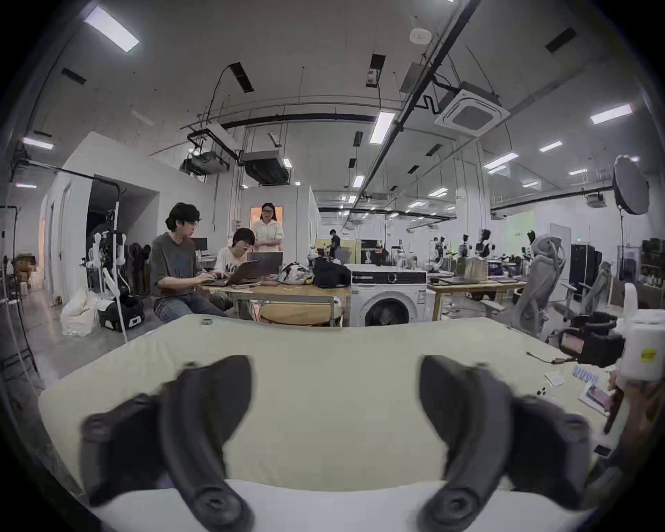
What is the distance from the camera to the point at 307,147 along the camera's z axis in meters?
6.859

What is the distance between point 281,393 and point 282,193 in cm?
627.1

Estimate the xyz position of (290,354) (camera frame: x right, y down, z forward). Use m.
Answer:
(-0.170, 0.349, 0.726)

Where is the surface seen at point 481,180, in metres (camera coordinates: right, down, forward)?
(5.073, -2.944, 5.088)

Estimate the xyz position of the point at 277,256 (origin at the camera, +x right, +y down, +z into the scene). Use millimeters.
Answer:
(-447, -80, 1568)

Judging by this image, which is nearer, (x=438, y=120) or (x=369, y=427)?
(x=369, y=427)

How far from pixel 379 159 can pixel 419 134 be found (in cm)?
233.4

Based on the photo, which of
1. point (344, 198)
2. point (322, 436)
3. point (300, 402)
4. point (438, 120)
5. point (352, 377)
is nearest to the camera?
point (322, 436)

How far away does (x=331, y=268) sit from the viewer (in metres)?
1.320

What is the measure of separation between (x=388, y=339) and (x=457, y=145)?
7710 millimetres

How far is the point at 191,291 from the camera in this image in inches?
51.64

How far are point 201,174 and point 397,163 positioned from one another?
7929 mm

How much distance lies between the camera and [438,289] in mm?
1346

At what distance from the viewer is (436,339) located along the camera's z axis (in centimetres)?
84.5

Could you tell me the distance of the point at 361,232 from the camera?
8.217 meters

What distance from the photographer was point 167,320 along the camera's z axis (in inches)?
41.78

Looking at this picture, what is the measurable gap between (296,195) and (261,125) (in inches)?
109.05

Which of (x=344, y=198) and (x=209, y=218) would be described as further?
(x=344, y=198)

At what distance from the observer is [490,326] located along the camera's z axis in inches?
35.76

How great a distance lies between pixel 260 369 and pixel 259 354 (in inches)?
4.46

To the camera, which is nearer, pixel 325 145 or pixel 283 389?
pixel 283 389

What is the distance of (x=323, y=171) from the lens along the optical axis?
8.014m

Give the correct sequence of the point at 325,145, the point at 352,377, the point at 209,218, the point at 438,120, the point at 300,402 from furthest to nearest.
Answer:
the point at 325,145
the point at 209,218
the point at 438,120
the point at 352,377
the point at 300,402
